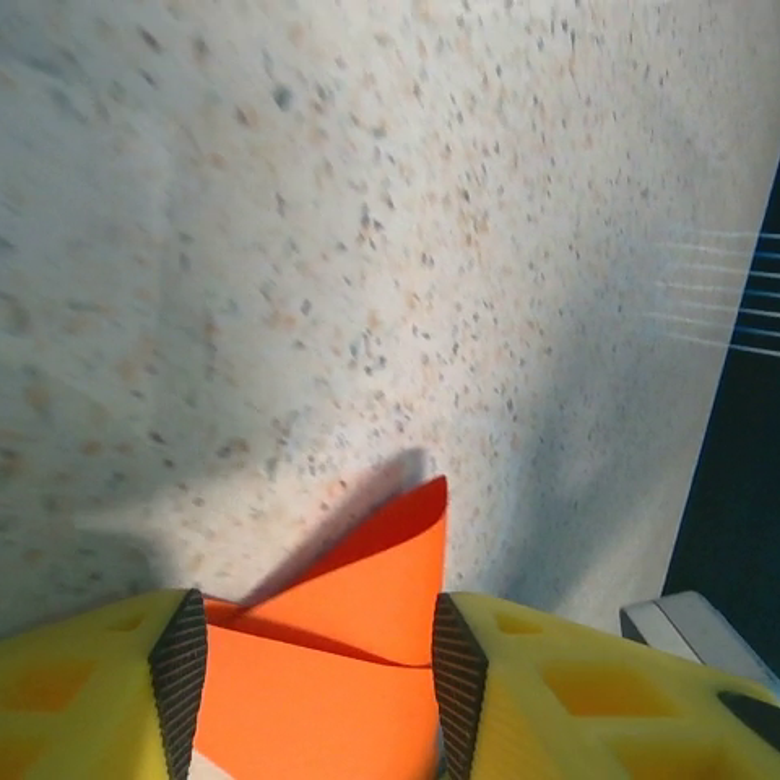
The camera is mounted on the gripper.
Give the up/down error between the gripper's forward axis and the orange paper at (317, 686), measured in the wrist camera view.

Relative to where the jaws point in the wrist view, the orange paper at (317, 686) is 0.037 m down.

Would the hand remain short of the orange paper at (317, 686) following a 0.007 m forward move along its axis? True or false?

True.

